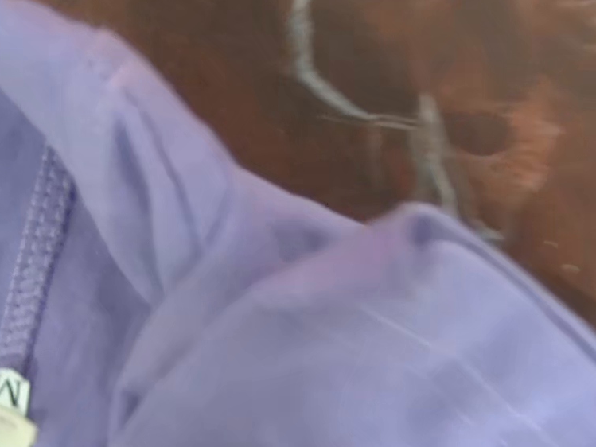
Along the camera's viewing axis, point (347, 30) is 118 millimeters out.
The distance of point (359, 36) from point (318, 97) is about 14 millimeters.
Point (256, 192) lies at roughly 114 millimeters from the camera.
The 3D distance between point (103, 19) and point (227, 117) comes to 31 millimeters.
